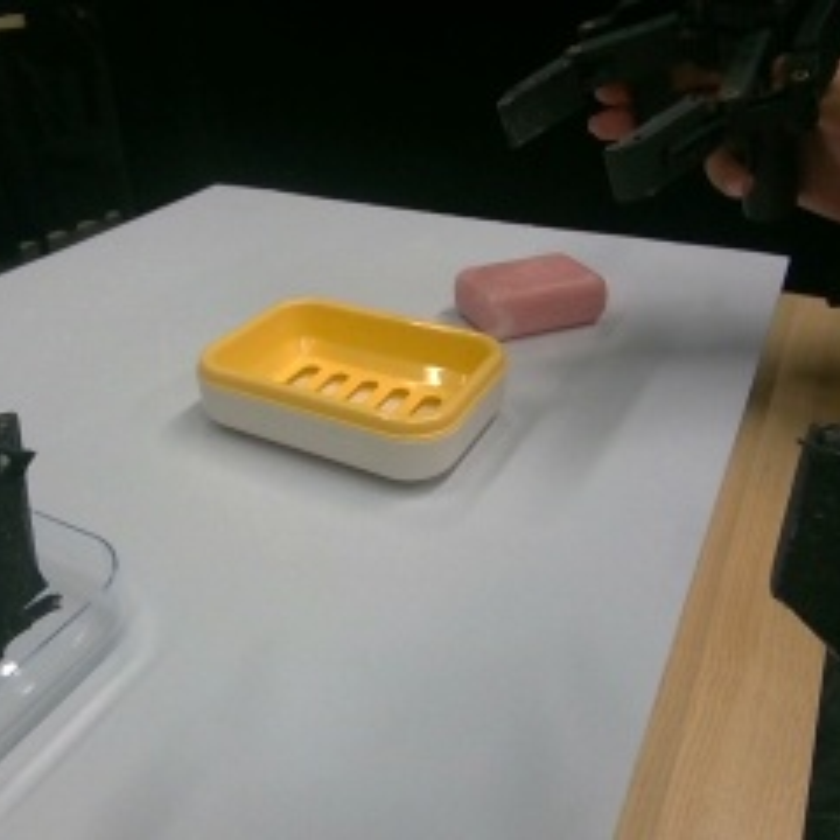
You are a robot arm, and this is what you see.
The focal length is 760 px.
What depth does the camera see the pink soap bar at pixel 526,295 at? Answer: 42.9 centimeters
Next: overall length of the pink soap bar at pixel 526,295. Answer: 8.2 centimeters
